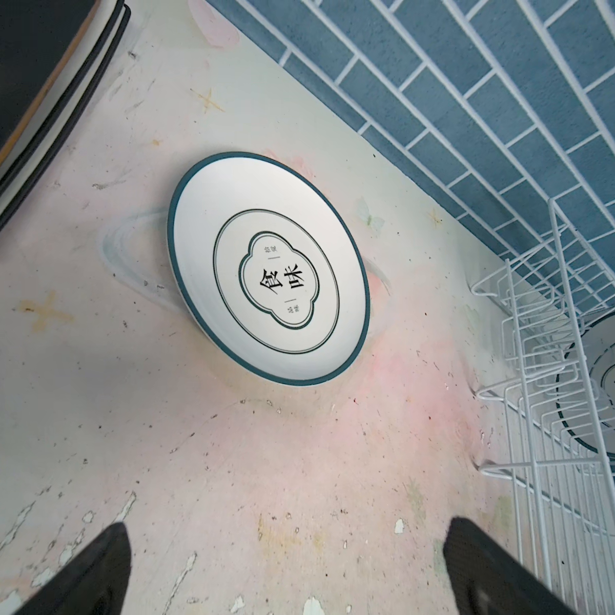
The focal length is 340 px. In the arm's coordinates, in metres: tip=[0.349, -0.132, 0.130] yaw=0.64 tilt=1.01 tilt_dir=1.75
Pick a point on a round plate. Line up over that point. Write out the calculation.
Round plate: pixel (264, 252)
Where the gripper would land: (153, 515)
Offset right in the image ≈ 0.064 m
Offset up in the image ≈ 0.179 m
Image right, in the arm's axes = (cos(yaw), sin(yaw)) = (cos(0.64), sin(0.64)) = (0.802, 0.597)
Image up, in the arm's axes = (-sin(yaw), cos(yaw)) = (-0.597, 0.802)
Move = offset right · image right + offset up · image up = 0.064 · (0.802, 0.597) + 0.179 · (-0.597, 0.802) = (-0.056, 0.182) m
New position = tip + move = (0.349, -0.132) + (-0.056, 0.182) = (0.293, 0.050) m
Distance to move = √((-0.056)² + 0.182²) = 0.190 m
Lined up before moving (within 0.02 m)? 0.190 ≥ 0.02, so no
